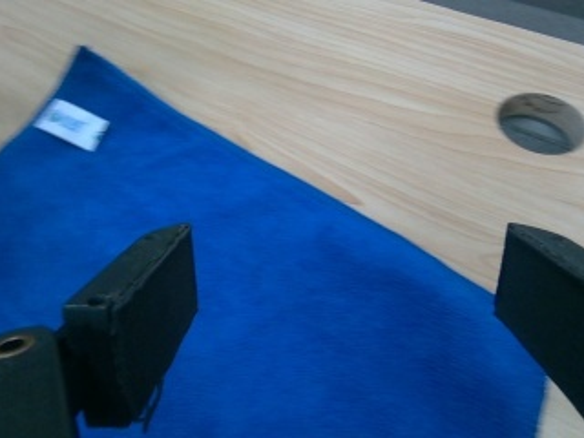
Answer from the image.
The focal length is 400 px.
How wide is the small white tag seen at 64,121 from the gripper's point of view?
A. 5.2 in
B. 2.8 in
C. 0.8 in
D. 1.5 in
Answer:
C
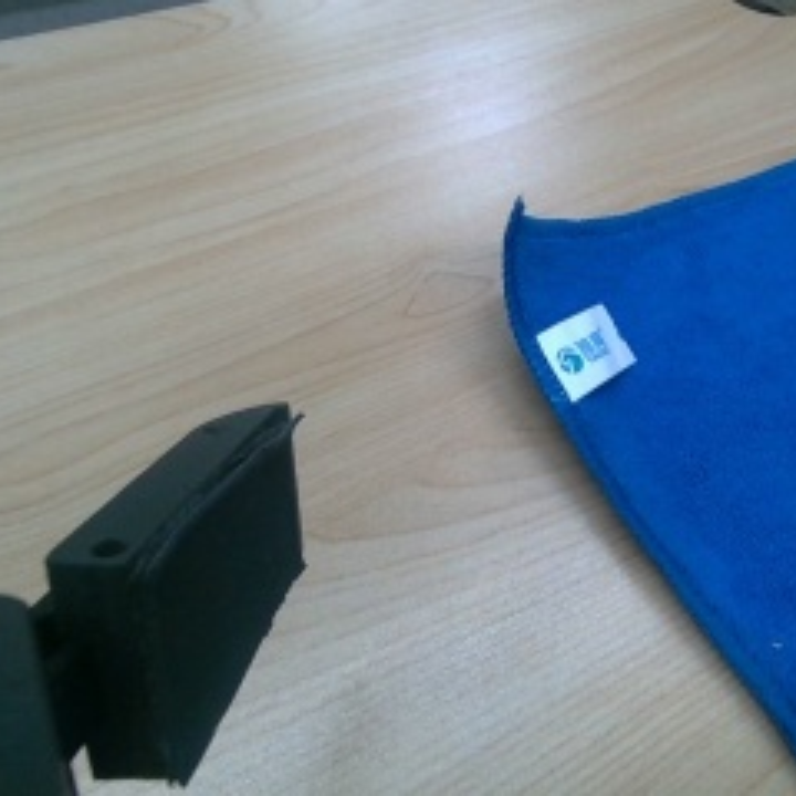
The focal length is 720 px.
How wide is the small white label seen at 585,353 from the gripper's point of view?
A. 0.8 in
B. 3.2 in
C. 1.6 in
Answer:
A
